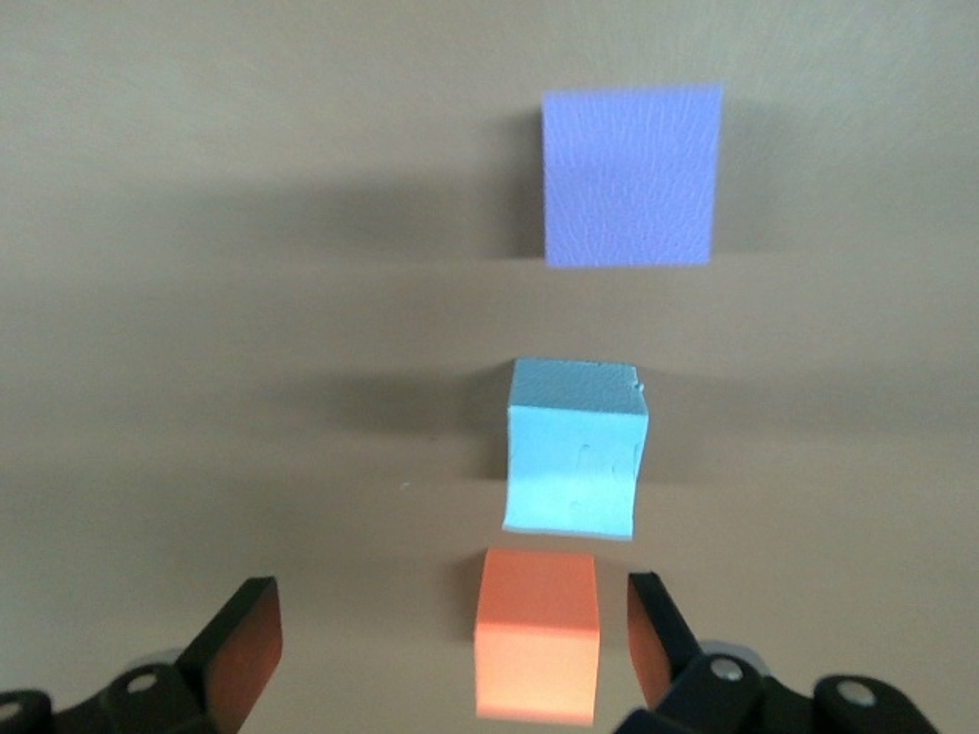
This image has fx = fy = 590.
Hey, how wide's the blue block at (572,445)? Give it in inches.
Around 2.2 in across.

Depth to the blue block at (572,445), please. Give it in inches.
Depth: 9.6 in.

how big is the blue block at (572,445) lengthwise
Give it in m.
Roughly 0.083 m at its longest.

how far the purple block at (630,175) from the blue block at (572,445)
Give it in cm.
10.7 cm

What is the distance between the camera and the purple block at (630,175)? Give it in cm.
The depth is 20.9 cm.

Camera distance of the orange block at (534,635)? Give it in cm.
I'd estimate 29.8 cm.

